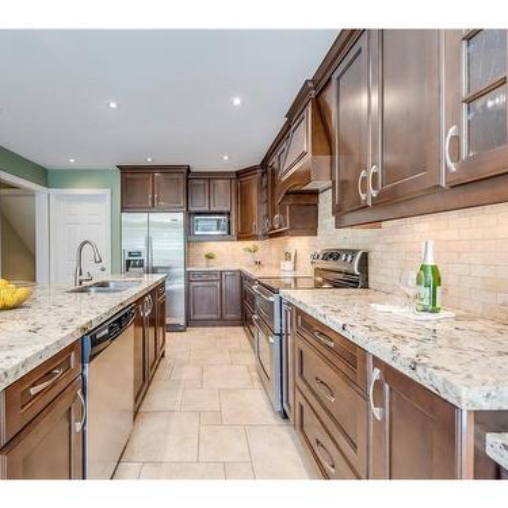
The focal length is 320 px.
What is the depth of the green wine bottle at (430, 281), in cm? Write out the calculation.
Endpoints: (428, 239), (428, 312)
Real span ≈ 30.2 cm
Span in pixels = 312 - 239 = 73 px
Depth = focal length × real span / span in pixels = 320 × 30.2 / 73 = 132.4 cm
